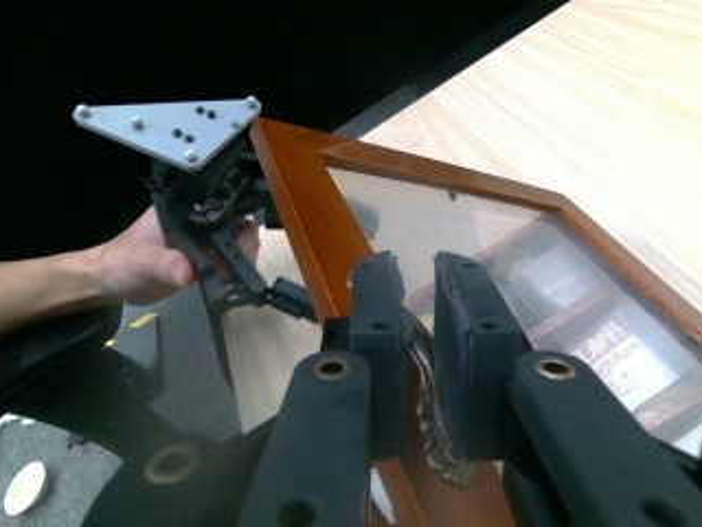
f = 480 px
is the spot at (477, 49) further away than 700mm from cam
Yes
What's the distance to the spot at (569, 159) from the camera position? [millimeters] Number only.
376
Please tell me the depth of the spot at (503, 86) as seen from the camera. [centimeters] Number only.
46.5
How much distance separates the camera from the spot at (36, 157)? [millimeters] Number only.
845
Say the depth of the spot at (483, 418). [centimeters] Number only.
8.3
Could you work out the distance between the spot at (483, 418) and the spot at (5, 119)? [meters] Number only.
0.957
